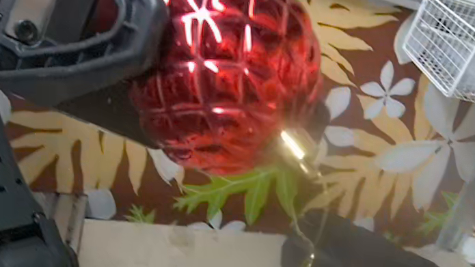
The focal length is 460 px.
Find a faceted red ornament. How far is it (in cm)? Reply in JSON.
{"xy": [229, 89], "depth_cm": 11.2}
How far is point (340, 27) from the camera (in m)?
0.706
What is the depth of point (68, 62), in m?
0.134
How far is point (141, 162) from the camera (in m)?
0.746
